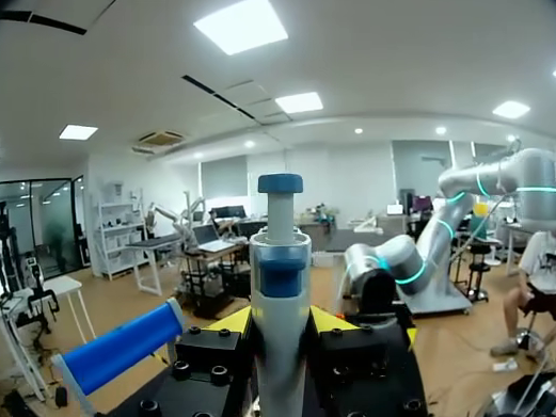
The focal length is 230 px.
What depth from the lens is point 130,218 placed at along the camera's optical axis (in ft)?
13.832

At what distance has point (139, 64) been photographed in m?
1.549

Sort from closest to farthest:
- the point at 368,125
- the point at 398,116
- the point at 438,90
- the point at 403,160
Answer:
1. the point at 438,90
2. the point at 398,116
3. the point at 368,125
4. the point at 403,160

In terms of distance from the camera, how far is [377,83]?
2.387 m

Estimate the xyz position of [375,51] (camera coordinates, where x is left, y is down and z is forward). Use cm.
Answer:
(-95.1, -158.3, 170.6)

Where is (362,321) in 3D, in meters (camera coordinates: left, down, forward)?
(-0.164, 0.216, 0.377)

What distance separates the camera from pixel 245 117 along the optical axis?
357.3 cm

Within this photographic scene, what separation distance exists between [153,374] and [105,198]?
154.25 inches

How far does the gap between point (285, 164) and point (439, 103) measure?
377.3 centimetres

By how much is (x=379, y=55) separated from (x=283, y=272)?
255.3 centimetres

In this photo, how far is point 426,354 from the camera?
1.187 metres

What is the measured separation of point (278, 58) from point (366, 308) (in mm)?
2304

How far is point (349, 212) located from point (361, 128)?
198.8 centimetres

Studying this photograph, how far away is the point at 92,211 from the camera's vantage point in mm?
3486

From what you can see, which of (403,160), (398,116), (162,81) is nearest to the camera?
(162,81)

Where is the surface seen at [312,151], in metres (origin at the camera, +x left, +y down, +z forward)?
(-0.815, -1.362, 5.291)

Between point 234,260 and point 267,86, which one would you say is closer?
point 267,86

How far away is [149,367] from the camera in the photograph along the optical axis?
126.3 cm

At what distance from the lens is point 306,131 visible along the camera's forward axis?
4.243 metres

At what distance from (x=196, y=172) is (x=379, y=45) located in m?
5.953

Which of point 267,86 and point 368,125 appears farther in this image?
point 368,125

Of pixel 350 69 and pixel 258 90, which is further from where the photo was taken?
pixel 258 90

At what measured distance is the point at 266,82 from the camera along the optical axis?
96.16 inches
